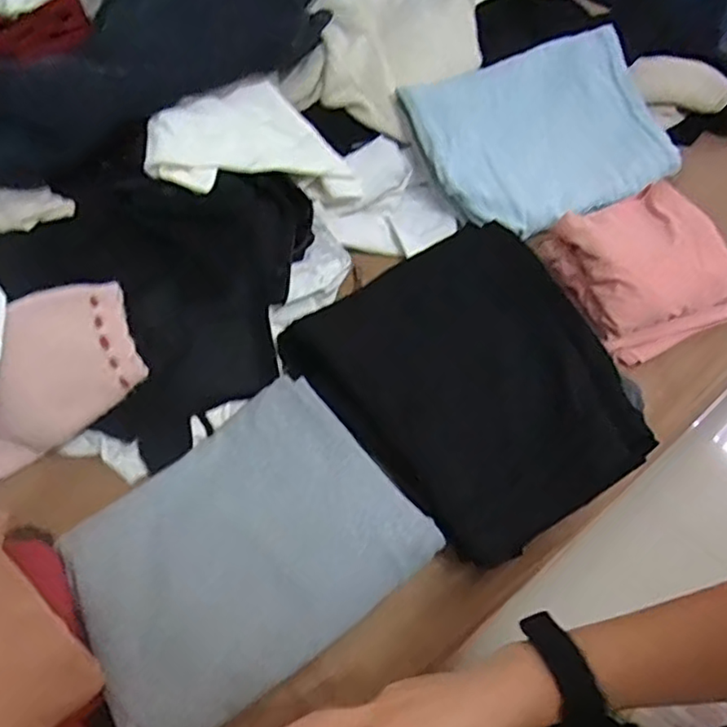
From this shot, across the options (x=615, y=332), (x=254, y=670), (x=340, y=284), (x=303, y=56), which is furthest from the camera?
(x=303, y=56)

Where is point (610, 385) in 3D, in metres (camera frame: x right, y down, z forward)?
(0.225, 0.020, 0.567)

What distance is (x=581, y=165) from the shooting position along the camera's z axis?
0.773m

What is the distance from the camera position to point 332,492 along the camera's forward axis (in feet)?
1.673

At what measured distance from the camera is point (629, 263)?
0.621 m

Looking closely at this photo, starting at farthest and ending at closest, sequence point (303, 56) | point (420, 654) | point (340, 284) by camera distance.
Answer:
point (303, 56)
point (340, 284)
point (420, 654)

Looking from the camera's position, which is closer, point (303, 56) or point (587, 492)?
point (587, 492)

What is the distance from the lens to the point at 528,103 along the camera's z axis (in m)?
0.792

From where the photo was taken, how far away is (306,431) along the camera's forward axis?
1.821 ft

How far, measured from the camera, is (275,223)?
0.718 m

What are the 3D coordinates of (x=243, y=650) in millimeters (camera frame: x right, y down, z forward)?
(-90, 216, 471)

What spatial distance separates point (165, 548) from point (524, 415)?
0.323 meters

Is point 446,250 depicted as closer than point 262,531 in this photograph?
No

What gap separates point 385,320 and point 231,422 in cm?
17.5

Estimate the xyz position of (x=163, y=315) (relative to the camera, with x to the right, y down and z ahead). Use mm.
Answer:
(-197, -47, 632)

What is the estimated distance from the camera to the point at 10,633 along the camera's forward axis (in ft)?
1.294

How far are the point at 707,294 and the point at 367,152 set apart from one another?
0.431 metres

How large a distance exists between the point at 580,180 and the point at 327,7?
42.2 cm

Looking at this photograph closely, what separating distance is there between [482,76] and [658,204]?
271 millimetres

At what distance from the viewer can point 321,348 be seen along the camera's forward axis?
2.038 ft

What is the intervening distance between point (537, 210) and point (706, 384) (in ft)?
2.220

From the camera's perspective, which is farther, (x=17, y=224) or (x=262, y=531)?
(x=17, y=224)

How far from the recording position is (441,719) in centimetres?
37.5
